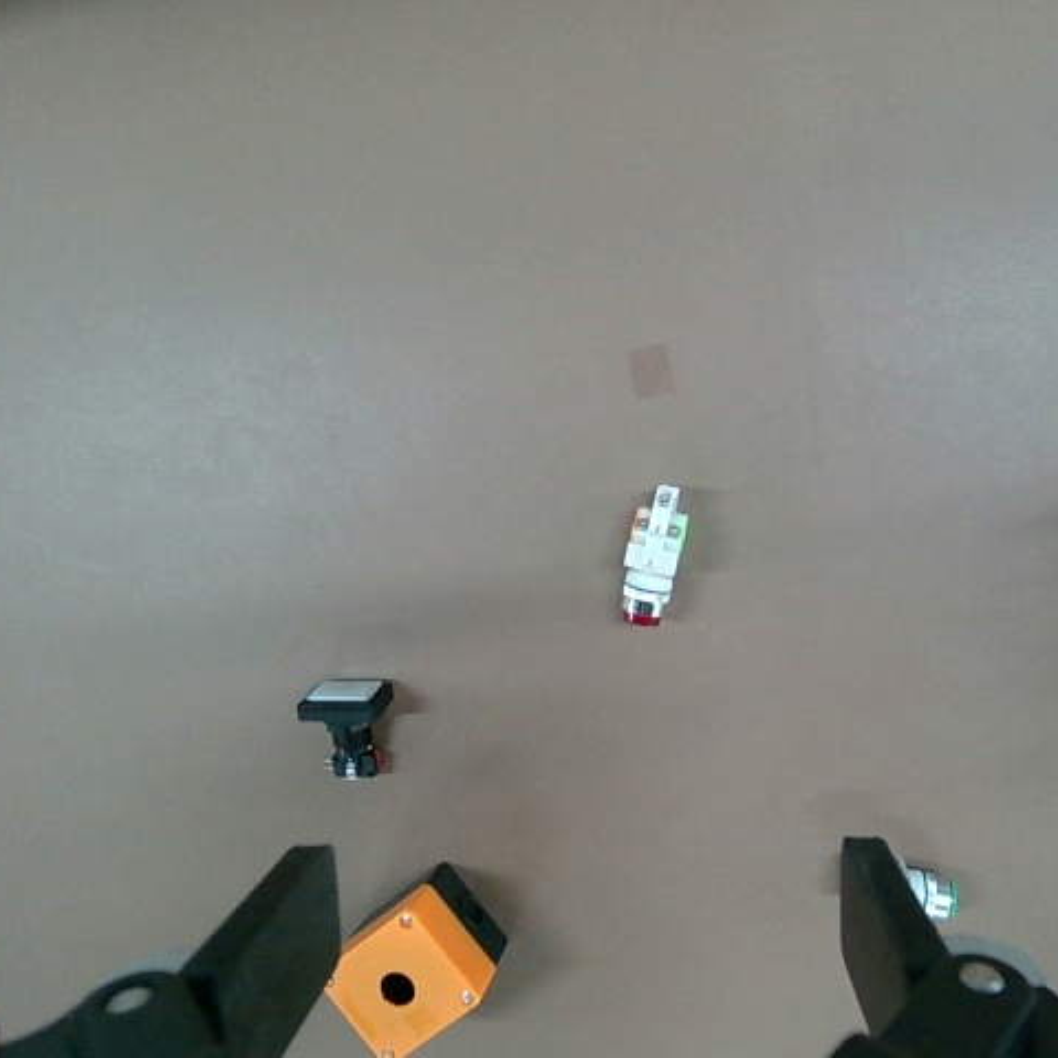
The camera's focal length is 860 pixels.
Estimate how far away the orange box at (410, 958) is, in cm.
50.5
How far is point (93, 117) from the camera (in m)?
0.534
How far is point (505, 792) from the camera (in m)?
0.556
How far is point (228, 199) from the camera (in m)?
0.531
